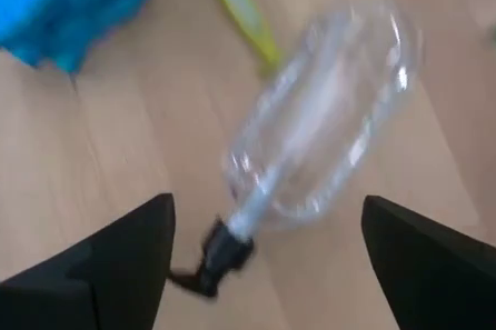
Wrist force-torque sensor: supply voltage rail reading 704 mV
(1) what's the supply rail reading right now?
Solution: 704 mV
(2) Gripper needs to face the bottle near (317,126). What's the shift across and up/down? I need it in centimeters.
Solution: 3.6 centimetres right, 0.2 centimetres up
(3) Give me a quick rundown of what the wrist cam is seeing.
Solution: A clear bottle with a black top lies on a light wood-look surface, between two dark gripper fingers at the bottom edge. Something blue and crumpled sits at the top left, and part of a yellow-green object shows at the top. The image is fairly blurry.
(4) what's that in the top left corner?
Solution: crumpled blue material, maybe a cloth
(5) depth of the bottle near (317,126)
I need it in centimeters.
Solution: approximately 20.1 centimetres
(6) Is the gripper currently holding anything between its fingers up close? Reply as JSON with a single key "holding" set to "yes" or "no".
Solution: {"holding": "no"}
